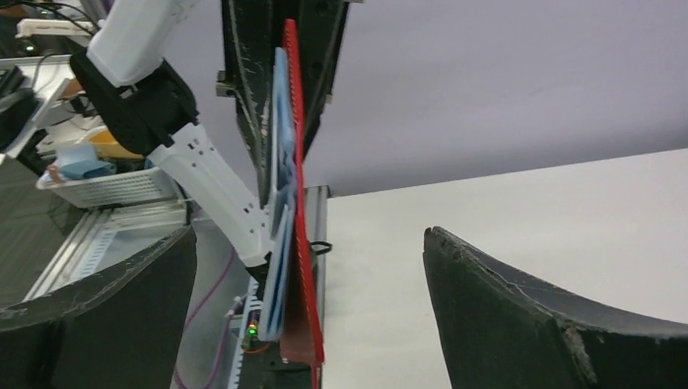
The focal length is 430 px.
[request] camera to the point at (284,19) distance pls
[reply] 22.5 centimeters
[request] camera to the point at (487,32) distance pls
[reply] 70.5 centimeters
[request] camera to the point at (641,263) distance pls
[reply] 63.0 centimeters
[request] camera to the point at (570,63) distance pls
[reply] 73.8 centimeters
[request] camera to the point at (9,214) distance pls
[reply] 248.4 centimeters
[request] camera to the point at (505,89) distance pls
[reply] 76.8 centimeters
